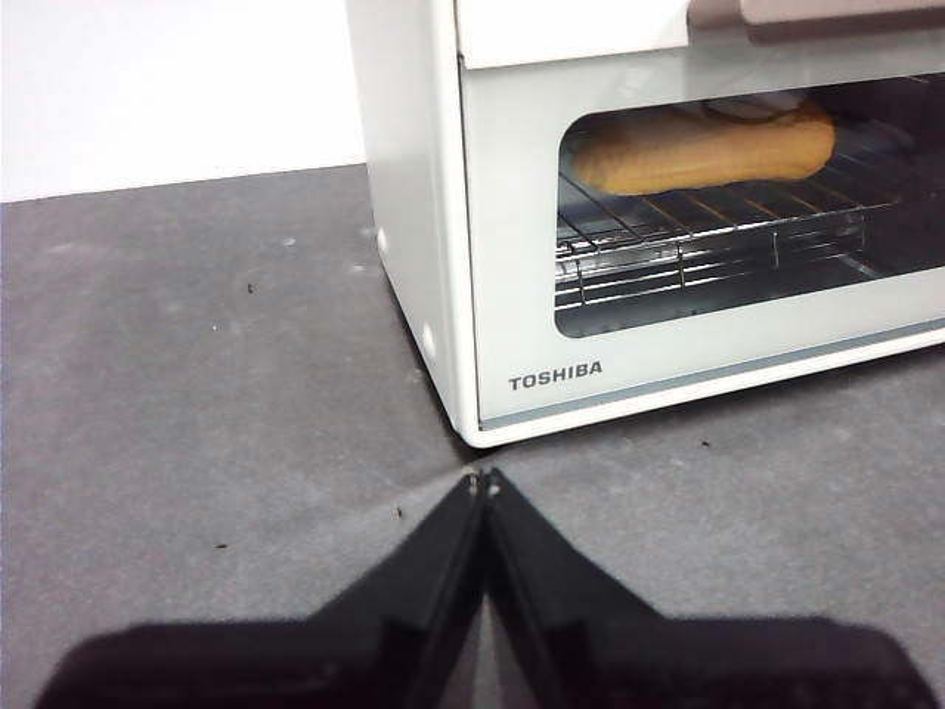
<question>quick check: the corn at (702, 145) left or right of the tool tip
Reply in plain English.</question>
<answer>To center on the corn at (702, 145), the arm must translate right.</answer>
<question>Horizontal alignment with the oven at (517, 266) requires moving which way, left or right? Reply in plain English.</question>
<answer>To bring the tool in line with the oven at (517, 266), nudge it right.</answer>
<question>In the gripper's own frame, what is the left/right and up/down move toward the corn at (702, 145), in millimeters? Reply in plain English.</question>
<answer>The in-plane displacement from the gripper axis to the corn at (702, 145) amounts to 107 mm to the right and 52 mm up.</answer>
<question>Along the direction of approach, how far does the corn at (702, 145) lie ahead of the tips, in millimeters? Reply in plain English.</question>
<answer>Only counting the approach direction, the corn at (702, 145) is forward of the fingertip plane by 244 mm.</answer>
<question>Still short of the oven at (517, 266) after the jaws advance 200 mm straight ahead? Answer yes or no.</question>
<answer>No.</answer>
